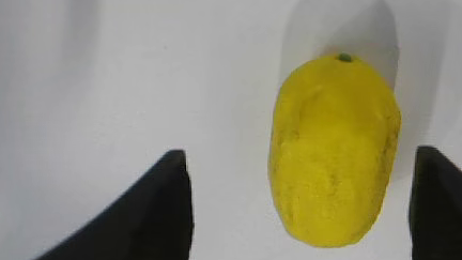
### Which side of the fingers is the yellow lemon on, and how far over? Use a full sentence.
The left/right displacement of the yellow lemon relative to the tool tip is 0.5 inches right.

### how much further forward from the fingertips to the yellow lemon
Use a full sentence.
Only counting the approach direction, the yellow lemon is forward of the fingertip plane by 1.7 inches.

